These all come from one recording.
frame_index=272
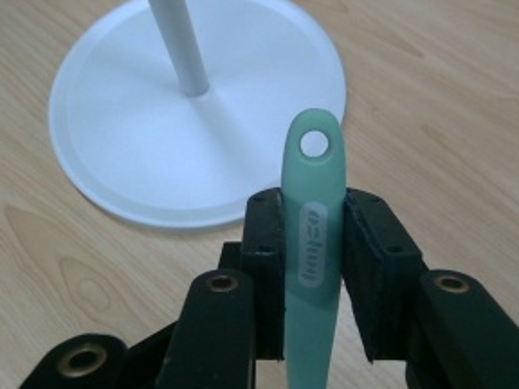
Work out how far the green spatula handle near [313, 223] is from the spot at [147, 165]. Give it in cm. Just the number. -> 18.1
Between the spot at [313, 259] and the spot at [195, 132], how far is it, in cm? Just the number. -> 17.9
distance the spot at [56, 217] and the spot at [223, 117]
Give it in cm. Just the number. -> 12.7
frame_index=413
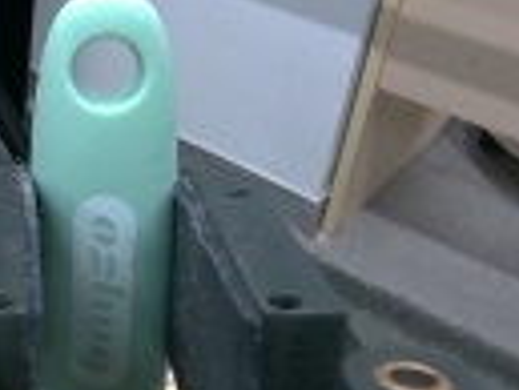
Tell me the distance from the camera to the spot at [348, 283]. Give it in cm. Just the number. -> 162.3
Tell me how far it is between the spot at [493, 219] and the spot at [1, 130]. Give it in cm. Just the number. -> 97.0
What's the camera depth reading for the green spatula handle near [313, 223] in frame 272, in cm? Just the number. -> 10.1
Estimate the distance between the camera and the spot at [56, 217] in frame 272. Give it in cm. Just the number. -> 25.8
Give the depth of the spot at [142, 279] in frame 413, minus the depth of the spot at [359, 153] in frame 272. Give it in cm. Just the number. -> -15.3
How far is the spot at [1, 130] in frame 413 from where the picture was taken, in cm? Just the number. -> 153.8
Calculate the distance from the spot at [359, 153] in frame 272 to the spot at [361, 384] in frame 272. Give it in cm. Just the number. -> 14.1
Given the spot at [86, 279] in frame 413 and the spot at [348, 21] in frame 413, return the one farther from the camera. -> spot at [348, 21] in frame 413
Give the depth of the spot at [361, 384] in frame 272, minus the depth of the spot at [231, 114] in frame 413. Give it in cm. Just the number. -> -148.4
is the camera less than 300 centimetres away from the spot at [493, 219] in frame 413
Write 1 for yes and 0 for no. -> 1
